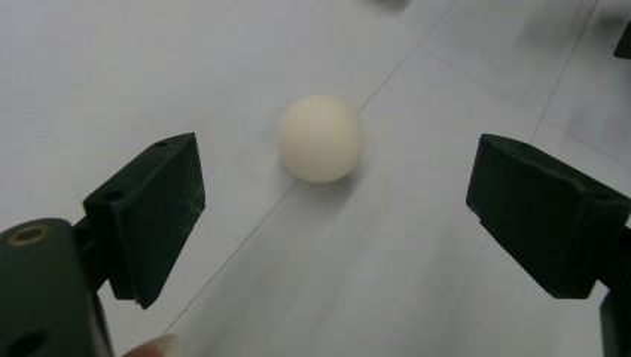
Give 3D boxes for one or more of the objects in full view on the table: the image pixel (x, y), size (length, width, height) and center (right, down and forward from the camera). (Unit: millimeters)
1. white ball: [320, 140], [35, 29, 38], [1, -13, 147] mm

